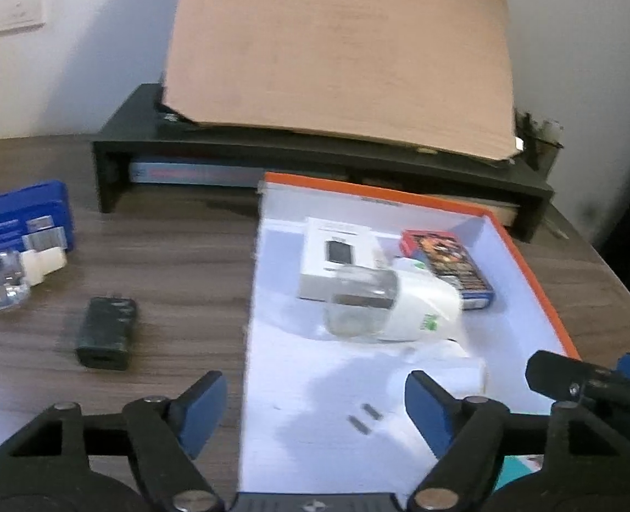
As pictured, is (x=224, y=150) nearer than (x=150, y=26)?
Yes

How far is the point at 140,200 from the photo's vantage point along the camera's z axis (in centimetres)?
38.5

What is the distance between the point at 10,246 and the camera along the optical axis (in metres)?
0.264

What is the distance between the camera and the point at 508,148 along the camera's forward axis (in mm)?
416

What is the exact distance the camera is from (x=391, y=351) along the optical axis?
284 mm

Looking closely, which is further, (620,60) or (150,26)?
(620,60)

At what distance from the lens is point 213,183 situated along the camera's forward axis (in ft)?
1.386

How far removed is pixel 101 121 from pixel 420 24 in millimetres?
435

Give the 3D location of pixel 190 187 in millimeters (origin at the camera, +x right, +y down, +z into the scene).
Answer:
(-132, -74, 420)

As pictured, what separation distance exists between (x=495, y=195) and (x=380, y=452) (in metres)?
0.336

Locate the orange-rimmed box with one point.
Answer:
(533, 284)

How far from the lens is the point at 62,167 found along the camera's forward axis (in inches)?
16.47

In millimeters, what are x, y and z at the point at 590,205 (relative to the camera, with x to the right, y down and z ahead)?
(587, -119, 732)

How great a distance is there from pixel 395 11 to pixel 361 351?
14.15 inches

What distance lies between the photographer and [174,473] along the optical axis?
0.066 m

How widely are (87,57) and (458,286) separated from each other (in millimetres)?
531

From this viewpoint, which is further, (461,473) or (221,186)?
(221,186)

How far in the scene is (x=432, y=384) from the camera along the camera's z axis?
12.4 cm
